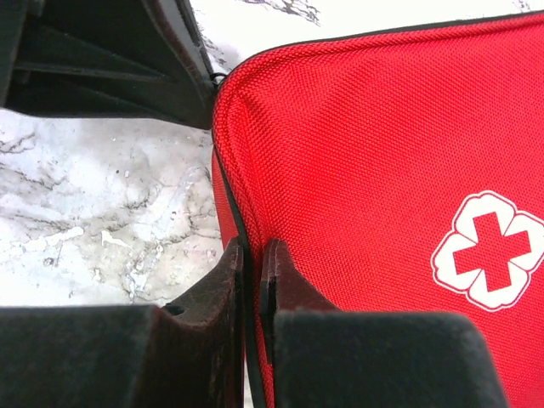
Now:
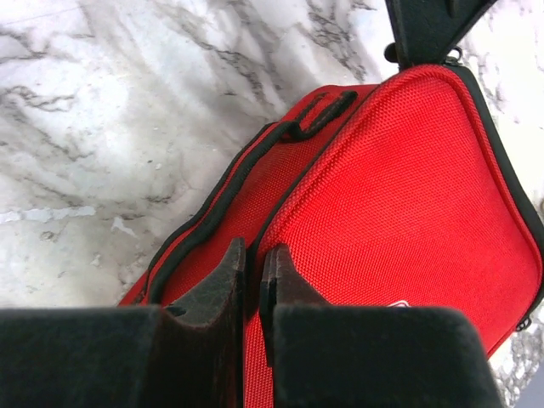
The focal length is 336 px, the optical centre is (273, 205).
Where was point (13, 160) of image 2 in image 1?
[2, 202]
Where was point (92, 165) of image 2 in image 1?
[67, 189]
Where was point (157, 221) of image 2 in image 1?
[142, 226]
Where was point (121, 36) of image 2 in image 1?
hidden
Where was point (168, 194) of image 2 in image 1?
[145, 197]
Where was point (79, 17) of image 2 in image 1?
hidden
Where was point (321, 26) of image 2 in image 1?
out of view
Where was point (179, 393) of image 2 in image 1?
on the gripper
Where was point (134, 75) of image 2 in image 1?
hidden
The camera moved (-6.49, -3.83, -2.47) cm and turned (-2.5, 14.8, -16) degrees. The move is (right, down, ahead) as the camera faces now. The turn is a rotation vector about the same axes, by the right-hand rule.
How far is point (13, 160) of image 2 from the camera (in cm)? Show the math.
In image 1: (2, 202)
Lens distortion: small
Without the rotation = (2, 202) rotated by (2.5, -14.8, 16) degrees = (-167, 71)
Shift in x = -167 - 13 = -180 px
Pixels from centre = -167 - 273 = -440 px
Depth = (focal length · move right - pixels from centre · move ahead) / shift = (336 · (-6.49) - (-440) · (-2.47)) / (-180) = (-2180.64 - 1086.8) / (-180) = -3267.44 / (-180) = 18.2 cm
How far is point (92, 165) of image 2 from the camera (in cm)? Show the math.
In image 1: (67, 189)
Lens distortion: small
Without the rotation = (67, 189) rotated by (2.5, -14.8, 16) degrees = (-61, 85)
Shift in x = -61 - 92 = -153 px
Pixels from centre = -61 - 273 = -334 px
Depth = (focal length · move right - pixels from centre · move ahead) / shift = (336 · (-6.49) - (-334) · (-2.47)) / (-153) = (-2180.64 - 824.98) / (-153) = -3005.62 / (-153) = 19.6 cm
